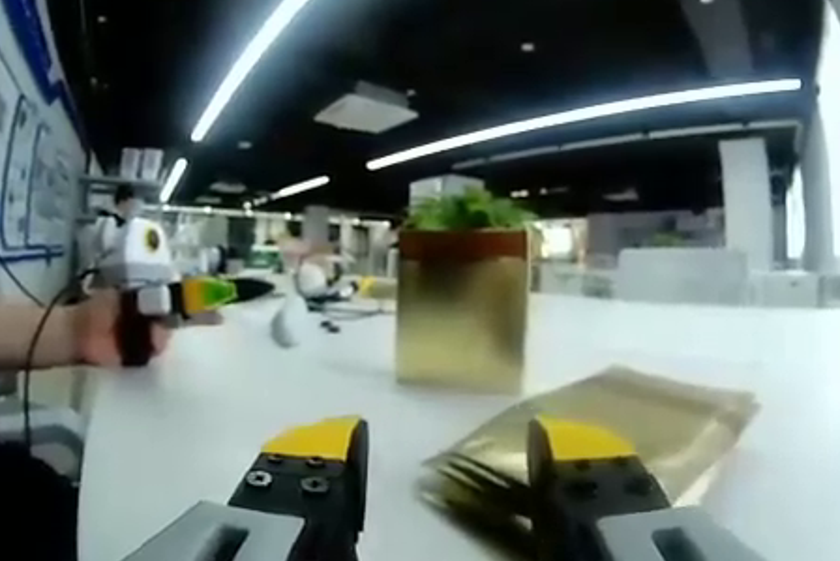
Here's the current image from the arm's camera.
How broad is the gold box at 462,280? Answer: Best guess: 116mm.
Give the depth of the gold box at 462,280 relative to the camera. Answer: Looks like 351mm.
